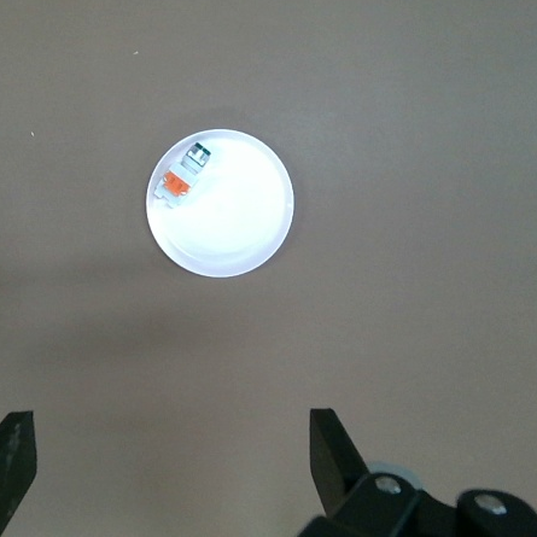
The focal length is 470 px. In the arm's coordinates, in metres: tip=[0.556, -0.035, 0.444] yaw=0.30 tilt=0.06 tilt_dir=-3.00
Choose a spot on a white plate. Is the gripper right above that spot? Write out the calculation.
White plate: pixel (228, 228)
Spot straight below the gripper: (210, 258)
Gap right in the picture ≈ 0.024 m
Gap up in the picture ≈ 0.039 m
Picture right, in the arm's axes = (cos(yaw), sin(yaw)) = (cos(0.30), sin(0.30)) = (0.955, 0.296)
Picture up, in the arm's axes = (-sin(yaw), cos(yaw)) = (-0.296, 0.955)
Move = gap right * picture right + gap up * picture up = 0.024 * (0.955, 0.296) + 0.039 * (-0.296, 0.955) = (0.011, 0.044) m
New position = tip + move = (0.556, -0.035) + (0.011, 0.044) = (0.567, 0.009) m
Distance to move = sqrt(0.011^2 + 0.044^2) = 0.045 m
Lined up (within 0.02 m)? 0.045 >= 0.02, so no
